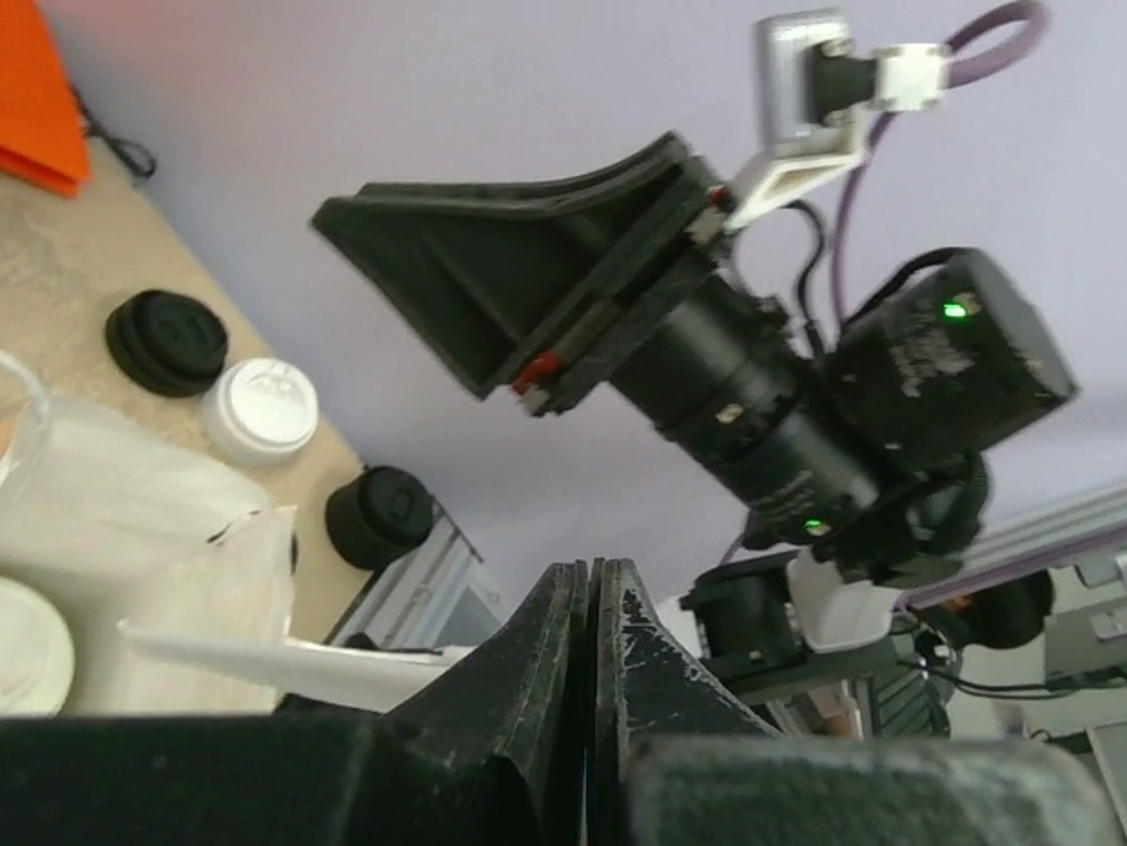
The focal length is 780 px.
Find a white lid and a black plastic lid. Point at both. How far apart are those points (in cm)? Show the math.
White lid: pixel (264, 400), depth ≈ 67.7 cm
Black plastic lid: pixel (167, 336), depth ≈ 62.3 cm
Gap in the image plane ≈ 7.2 cm
Depth gap = 67.7 − 62.3 = 5.4 cm
Straight-line distance = √(gap in the image plane² + depth gap²) = √(7.2² + 5.4²) = 9.0 cm
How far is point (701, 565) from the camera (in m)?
0.842
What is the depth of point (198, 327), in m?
0.654
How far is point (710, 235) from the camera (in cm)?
23.0
